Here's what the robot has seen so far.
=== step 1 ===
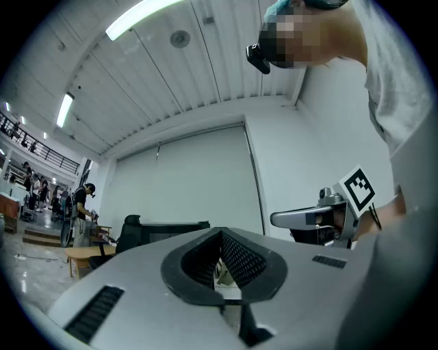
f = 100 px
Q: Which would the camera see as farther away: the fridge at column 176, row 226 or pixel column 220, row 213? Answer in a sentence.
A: Of the pair the fridge at column 176, row 226 and pixel column 220, row 213, the one farther out is pixel column 220, row 213.
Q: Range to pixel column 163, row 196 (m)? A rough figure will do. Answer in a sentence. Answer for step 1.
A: The camera depth at pixel column 163, row 196 is 1.6 m.
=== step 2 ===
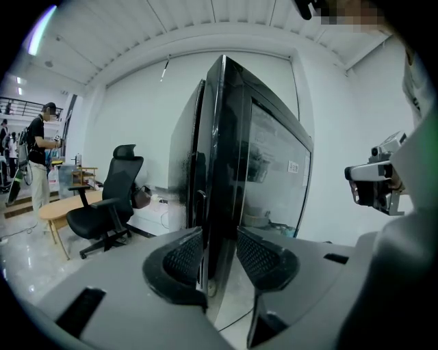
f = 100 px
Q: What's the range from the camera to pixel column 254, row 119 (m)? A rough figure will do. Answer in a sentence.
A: The estimated depth of pixel column 254, row 119 from the camera is 0.1 m.
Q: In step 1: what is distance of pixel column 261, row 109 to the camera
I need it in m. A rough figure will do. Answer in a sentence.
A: From where the picture was taken, pixel column 261, row 109 is about 1.5 m away.
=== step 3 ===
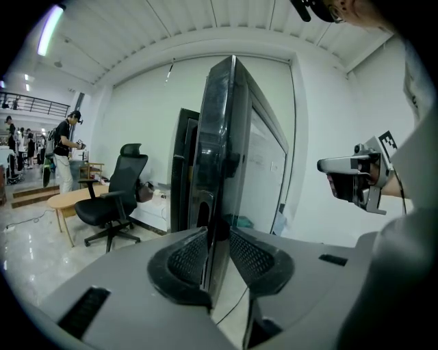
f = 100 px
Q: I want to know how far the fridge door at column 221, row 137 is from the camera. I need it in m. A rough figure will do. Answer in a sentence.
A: The camera is separated from the fridge door at column 221, row 137 by 0.1 m.
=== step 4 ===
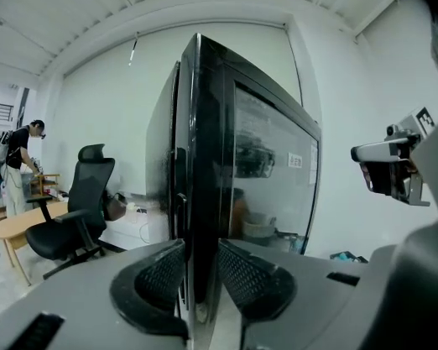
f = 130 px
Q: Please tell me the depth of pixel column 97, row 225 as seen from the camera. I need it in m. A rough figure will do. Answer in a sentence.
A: The depth of pixel column 97, row 225 is 0.7 m.
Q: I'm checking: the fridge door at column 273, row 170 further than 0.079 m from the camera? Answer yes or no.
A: yes
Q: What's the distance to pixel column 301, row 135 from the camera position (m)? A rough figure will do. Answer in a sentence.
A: From the lens, pixel column 301, row 135 is about 0.2 m away.
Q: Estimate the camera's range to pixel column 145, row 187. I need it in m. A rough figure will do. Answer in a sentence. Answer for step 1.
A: Pixel column 145, row 187 appears at a camera distance of 1.7 m.
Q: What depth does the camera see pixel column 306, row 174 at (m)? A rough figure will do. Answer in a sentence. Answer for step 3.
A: The camera sees pixel column 306, row 174 at a depth of 0.8 m.
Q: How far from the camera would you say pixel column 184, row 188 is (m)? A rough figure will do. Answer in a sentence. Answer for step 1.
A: The camera is separated from pixel column 184, row 188 by 1.5 m.
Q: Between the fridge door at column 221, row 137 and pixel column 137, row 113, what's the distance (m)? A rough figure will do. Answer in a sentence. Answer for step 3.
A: As the crow flies, the fridge door at column 221, row 137 to pixel column 137, row 113 is 1.9 m.
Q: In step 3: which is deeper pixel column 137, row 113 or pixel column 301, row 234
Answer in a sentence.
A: Between pixel column 137, row 113 and pixel column 301, row 234, the object deeper in the scene is pixel column 137, row 113.
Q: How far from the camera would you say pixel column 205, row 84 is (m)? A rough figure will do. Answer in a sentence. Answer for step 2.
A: Along the camera's viewing axis, pixel column 205, row 84 is 0.1 m out.
